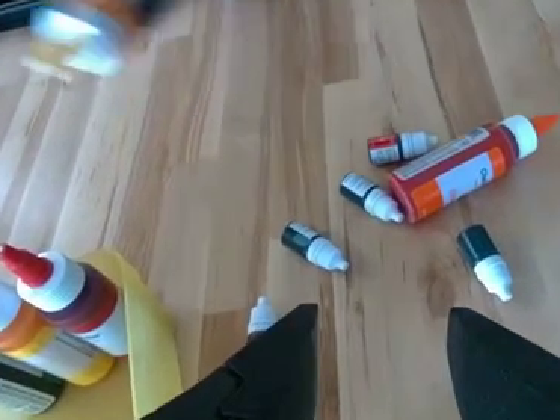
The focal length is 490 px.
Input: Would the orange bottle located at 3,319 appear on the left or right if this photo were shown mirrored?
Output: Right
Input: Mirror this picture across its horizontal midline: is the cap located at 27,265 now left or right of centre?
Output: Left
